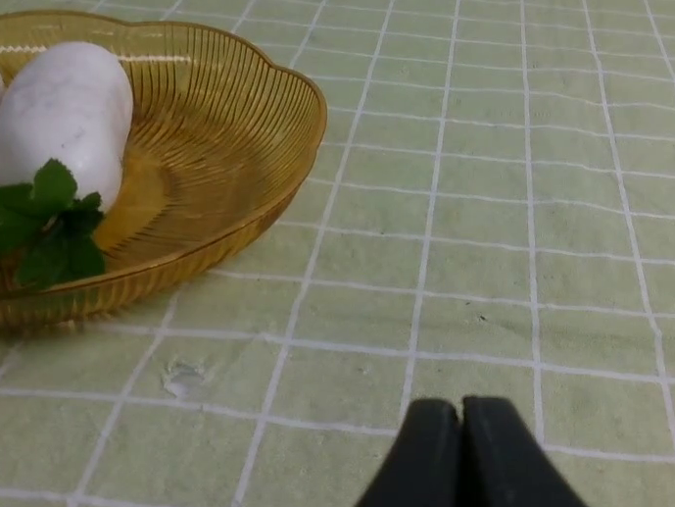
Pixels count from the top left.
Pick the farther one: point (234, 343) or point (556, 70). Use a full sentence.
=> Of the two, point (234, 343) and point (556, 70), the farther is point (556, 70).
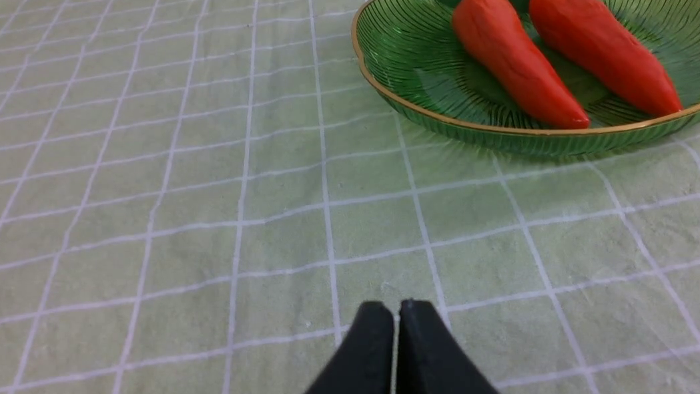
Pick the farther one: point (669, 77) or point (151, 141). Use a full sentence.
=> Of the two, point (669, 77) and point (151, 141), the farther is point (151, 141).
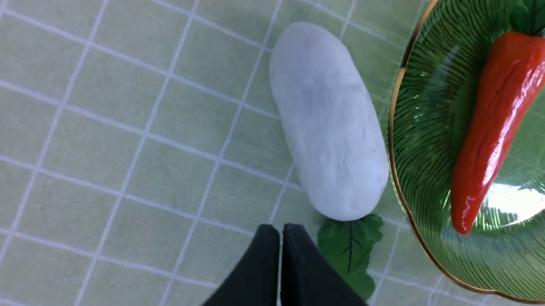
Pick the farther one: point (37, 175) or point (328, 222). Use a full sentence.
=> Of the two, point (37, 175) and point (328, 222), the farther is point (328, 222).
